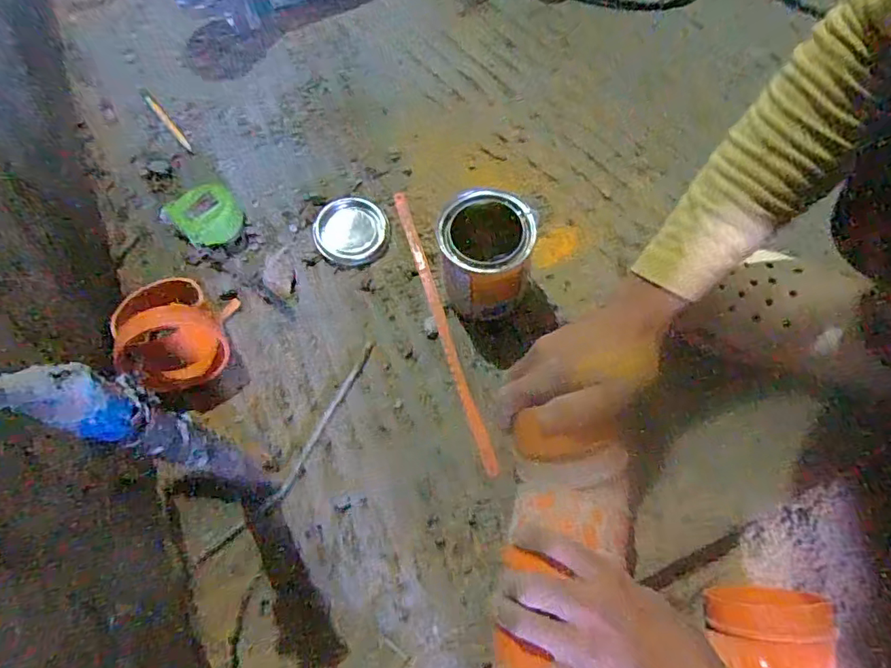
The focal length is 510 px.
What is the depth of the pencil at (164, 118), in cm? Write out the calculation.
Edge pixels: (142, 91), (193, 153)
Real span parallel to the image plane: about 9.3 cm
Span in pixels = sqrt((193 - 142)^2 + (153 - 91)^2) = 80 px
Depth = focal length * real span / span in pixels = 510 * 9.3 / 80 = 59.3 cm
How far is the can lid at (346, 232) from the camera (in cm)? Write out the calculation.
Edge pixels: (311, 232), (389, 232)
Real span parallel to the image plane: about 8.2 cm
Span in pixels = 389 - 311 = 78 px
Depth = focal length * real span / span in pixels = 510 * 8.2 / 78 = 53.6 cm
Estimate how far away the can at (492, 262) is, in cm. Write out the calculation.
Edge pixels: (484, 187), (484, 320)
Real span parallel to the image plane: about 12.2 cm
Span in pixels = 320 - 187 = 133 px
Depth = focal length * real span / span in pixels = 510 * 12.2 / 133 = 46.8 cm
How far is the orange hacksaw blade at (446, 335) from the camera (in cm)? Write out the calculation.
Edge pixels: (396, 193), (494, 476)
Real span parallel to the image plane: about 29.6 cm
Span in pixels = sqrt((494 - 396)^2 + (476 - 193)^2) = 299 px
Depth = focal length * real span / span in pixels = 510 * 29.6 / 299 = 50.5 cm
